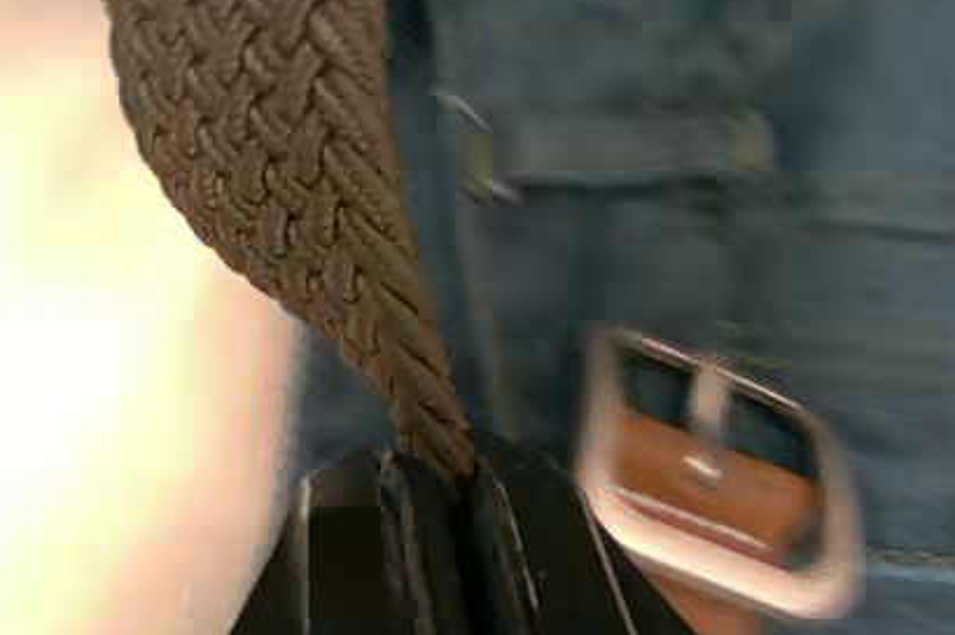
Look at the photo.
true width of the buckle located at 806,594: 4 centimetres
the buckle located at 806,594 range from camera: 12 centimetres
